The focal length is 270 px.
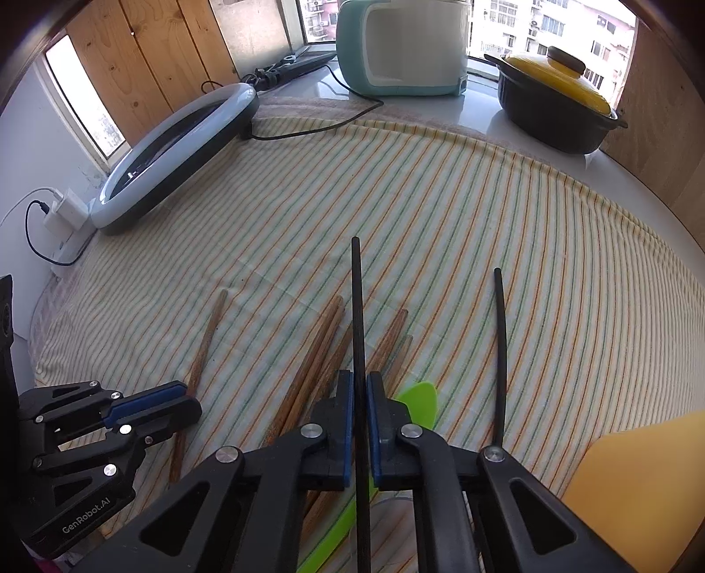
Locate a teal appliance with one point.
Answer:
[401, 48]

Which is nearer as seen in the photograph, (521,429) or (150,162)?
(521,429)

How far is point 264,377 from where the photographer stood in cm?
14.1

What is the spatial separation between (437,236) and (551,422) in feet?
0.44

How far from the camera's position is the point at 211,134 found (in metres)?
0.18

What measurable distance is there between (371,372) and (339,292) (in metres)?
0.06

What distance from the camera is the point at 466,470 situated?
6.6 cm

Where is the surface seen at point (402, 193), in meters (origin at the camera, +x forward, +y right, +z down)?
(0.183, 0.035, -0.082)

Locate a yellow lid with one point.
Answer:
(545, 70)

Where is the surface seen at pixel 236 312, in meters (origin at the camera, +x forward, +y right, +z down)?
(0.158, -0.073, 0.004)

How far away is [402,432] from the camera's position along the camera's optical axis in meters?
0.08

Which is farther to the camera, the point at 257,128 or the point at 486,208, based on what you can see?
the point at 257,128

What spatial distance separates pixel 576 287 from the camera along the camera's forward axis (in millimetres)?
142

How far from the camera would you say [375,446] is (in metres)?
0.08

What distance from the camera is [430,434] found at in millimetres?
79

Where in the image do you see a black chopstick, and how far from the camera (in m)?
(357, 300), 0.142 m

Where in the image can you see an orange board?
(638,480)

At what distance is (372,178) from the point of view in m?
0.19

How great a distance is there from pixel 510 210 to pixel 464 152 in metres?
0.07

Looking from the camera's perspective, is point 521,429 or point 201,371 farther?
point 201,371

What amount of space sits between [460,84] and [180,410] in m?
0.44
